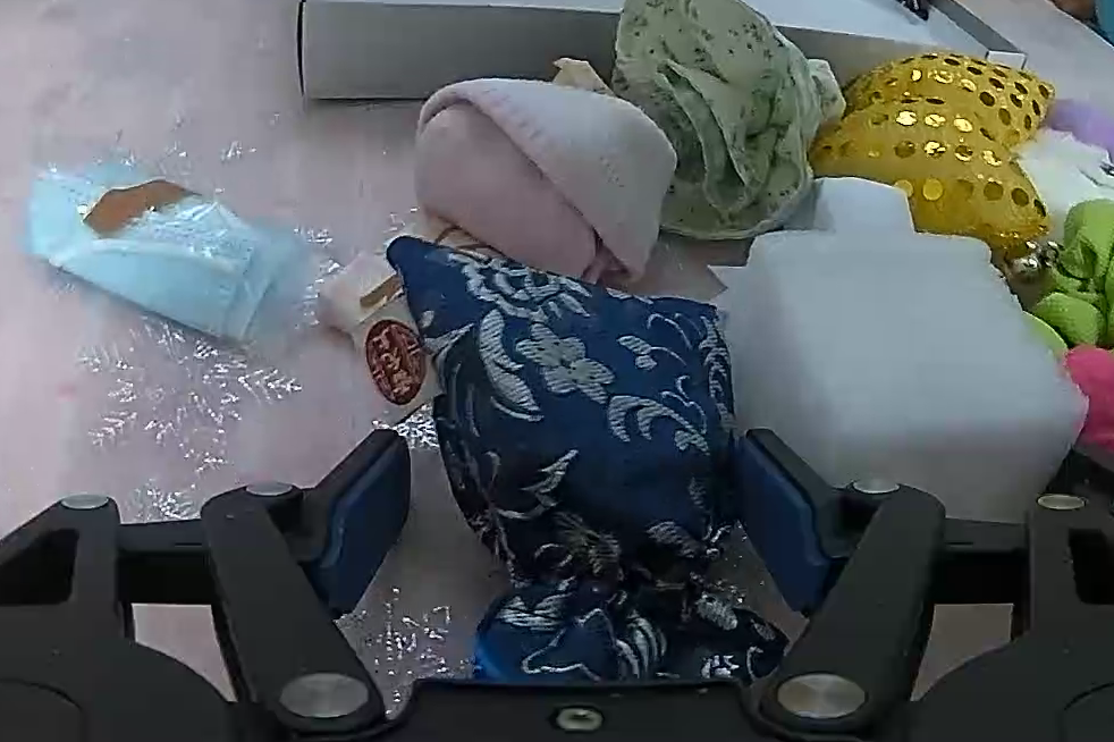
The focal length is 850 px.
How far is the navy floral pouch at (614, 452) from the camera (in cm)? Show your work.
Actual size: about 4.9 cm
Edge pixels: (450, 484), (735, 429)
Apparent size = sqrt((735 - 450)^2 + (484 - 429)^2) = 290 px
Distance = focal length * actual size / apparent size = 850 * 4.9 / 290 = 14.4 cm
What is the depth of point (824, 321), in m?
0.150
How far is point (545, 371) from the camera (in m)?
0.139
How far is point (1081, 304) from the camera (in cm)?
19.1
